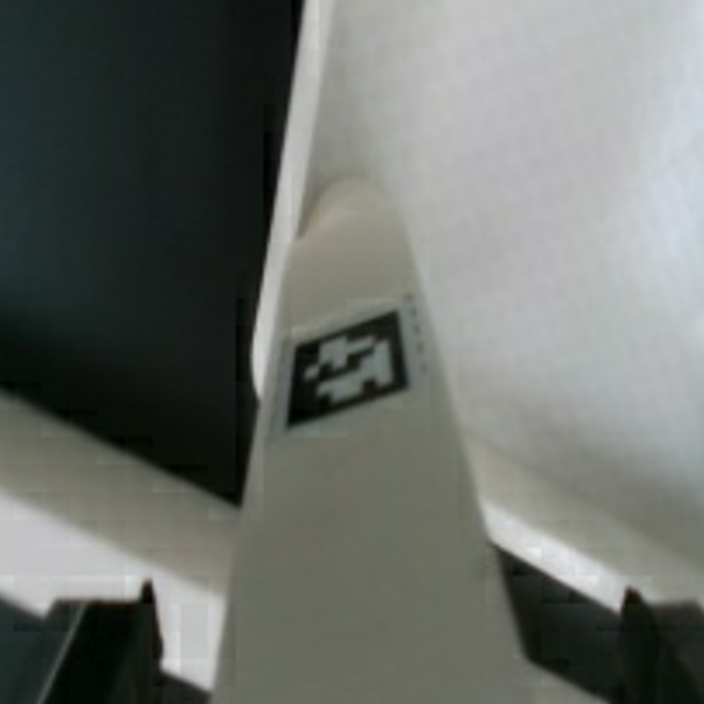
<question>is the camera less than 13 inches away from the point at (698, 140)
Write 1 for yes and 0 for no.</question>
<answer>1</answer>
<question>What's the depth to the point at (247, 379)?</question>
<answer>7.2 inches.</answer>
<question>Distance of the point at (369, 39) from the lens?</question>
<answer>6.3 inches.</answer>
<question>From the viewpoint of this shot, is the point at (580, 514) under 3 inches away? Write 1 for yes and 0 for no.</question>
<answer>0</answer>
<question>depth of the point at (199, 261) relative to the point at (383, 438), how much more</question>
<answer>3.8 inches.</answer>
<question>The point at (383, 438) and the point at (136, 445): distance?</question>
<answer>5.2 inches.</answer>
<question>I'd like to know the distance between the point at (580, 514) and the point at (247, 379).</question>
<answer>4.5 inches.</answer>
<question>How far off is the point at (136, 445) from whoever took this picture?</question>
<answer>7.3 inches.</answer>
